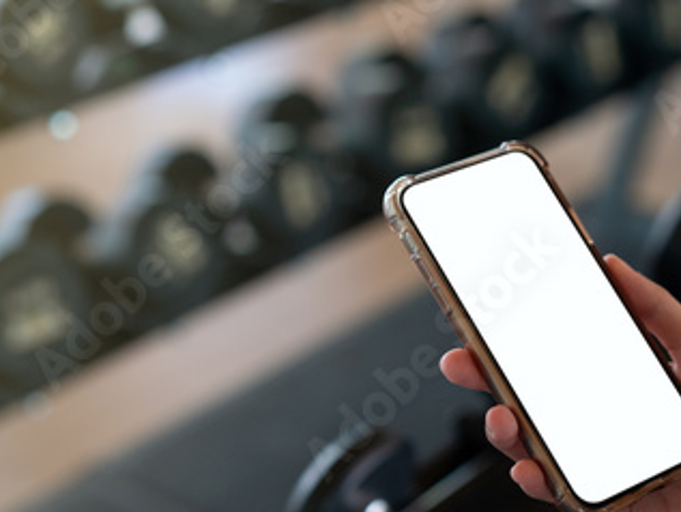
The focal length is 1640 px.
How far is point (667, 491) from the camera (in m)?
0.683
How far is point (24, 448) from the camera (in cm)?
134.9
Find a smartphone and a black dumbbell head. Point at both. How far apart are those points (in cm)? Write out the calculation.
Smartphone: pixel (548, 328), depth ≈ 68.1 cm
Black dumbbell head: pixel (164, 239), depth ≈ 118.8 cm
Offset in the image plane ≈ 26.2 cm
Depth offset = 118.8 - 68.1 = 50.7 cm
Straight-line distance = √(offset in the image plane² + depth offset²) = √(26.2² + 50.7²) = 57.1 cm
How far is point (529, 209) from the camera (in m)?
0.694
